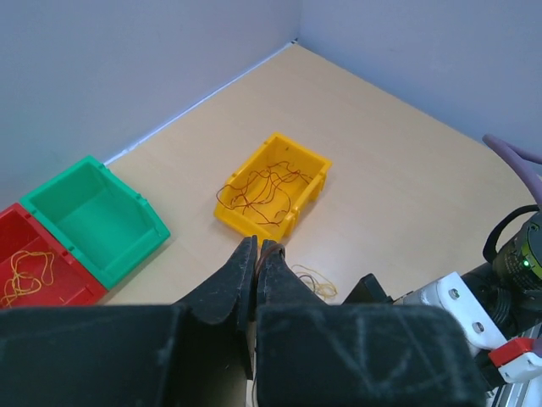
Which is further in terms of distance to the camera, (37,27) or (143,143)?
(143,143)

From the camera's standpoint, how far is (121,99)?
0.57 metres

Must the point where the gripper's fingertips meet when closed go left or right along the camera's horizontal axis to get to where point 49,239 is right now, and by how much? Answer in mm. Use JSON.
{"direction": "left", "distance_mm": 299}

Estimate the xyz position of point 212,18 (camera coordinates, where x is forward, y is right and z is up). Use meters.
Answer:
(0.618, -0.115, 0.357)

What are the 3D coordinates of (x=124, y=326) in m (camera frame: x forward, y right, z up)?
(0.033, -0.015, -0.012)

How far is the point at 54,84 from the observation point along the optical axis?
0.47 m

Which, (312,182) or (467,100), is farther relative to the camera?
(467,100)

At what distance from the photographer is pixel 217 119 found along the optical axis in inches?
27.77

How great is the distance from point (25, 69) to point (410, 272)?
0.63m

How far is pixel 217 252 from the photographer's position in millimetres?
542

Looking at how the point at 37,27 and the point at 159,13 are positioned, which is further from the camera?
the point at 159,13

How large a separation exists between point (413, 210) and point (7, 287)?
2.212ft

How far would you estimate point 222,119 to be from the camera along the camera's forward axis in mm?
705

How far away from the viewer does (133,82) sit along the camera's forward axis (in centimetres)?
56.7

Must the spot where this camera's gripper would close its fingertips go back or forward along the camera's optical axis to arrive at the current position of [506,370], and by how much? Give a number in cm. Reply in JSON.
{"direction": "forward", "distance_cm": 3.3}

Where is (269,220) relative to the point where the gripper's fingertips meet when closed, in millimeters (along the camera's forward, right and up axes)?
(426, -1, -6)

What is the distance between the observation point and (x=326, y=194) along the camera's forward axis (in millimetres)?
619

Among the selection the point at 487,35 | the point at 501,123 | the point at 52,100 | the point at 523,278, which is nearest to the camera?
the point at 523,278

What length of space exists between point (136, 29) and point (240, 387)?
0.58m

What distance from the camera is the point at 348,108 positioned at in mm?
754

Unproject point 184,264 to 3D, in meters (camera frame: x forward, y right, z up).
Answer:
(0.526, -0.142, -0.089)

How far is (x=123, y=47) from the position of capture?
0.51 m

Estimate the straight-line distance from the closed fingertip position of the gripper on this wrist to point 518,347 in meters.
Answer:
0.15

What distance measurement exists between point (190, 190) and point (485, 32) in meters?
0.63

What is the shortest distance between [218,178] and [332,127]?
275 mm

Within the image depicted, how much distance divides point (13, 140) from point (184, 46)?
0.32 metres

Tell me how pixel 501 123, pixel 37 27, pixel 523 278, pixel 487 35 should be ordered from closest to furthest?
1. pixel 523 278
2. pixel 37 27
3. pixel 487 35
4. pixel 501 123
